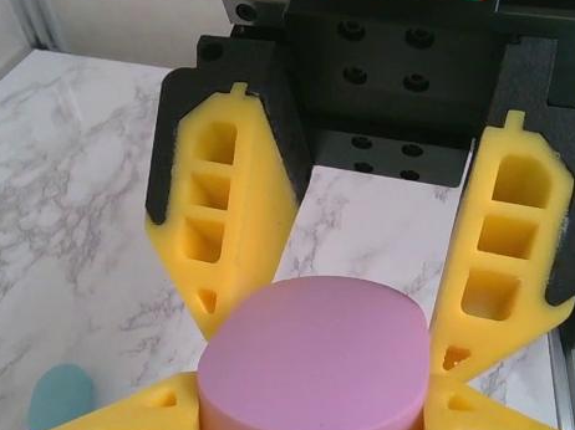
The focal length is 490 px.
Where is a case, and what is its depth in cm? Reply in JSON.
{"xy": [313, 415], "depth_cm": 6.7}
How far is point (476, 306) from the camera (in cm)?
11.0
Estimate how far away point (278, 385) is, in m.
0.072
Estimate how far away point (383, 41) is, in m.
0.115
